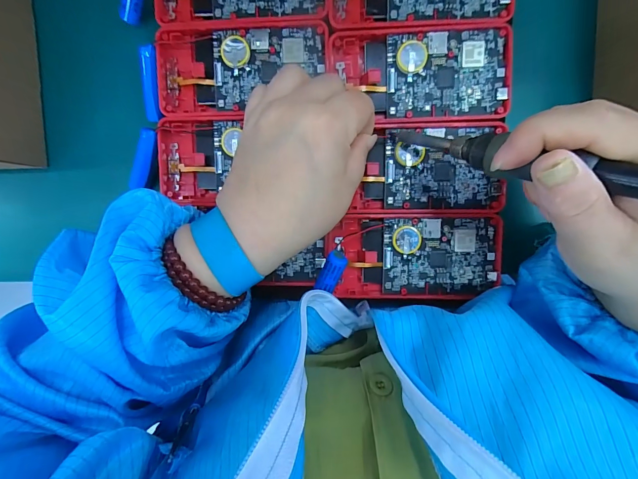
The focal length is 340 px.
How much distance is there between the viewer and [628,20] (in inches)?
8.32

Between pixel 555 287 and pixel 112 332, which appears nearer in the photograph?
pixel 112 332

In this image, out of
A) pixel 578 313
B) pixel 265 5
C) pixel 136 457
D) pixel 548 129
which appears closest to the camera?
pixel 548 129

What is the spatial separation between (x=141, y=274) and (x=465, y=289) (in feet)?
0.70

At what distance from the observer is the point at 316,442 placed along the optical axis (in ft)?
0.55

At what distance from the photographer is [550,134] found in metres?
0.14

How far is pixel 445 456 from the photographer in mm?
135

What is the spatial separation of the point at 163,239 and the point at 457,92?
216 mm

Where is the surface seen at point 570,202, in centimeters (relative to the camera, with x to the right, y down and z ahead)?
(10.3, -1.5, 13.9)

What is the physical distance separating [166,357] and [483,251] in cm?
21.6

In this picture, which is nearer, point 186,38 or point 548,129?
point 548,129

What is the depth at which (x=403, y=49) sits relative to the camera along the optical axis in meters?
0.23

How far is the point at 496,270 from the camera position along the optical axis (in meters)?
0.25

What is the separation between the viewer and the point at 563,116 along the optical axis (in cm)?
14.2

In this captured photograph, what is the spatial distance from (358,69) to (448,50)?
0.06 meters

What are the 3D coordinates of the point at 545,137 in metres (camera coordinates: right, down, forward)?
(0.097, -0.043, 0.146)

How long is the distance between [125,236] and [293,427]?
0.413ft

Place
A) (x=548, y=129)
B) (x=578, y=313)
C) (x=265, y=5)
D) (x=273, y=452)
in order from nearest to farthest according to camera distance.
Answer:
(x=273, y=452), (x=548, y=129), (x=578, y=313), (x=265, y=5)

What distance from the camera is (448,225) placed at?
24.5cm

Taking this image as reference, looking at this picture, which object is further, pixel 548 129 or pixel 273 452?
pixel 548 129

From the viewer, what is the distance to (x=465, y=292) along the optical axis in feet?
0.82

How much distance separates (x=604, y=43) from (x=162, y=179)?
0.33 meters

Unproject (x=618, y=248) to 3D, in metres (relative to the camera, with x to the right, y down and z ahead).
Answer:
(0.128, 0.004, 0.147)
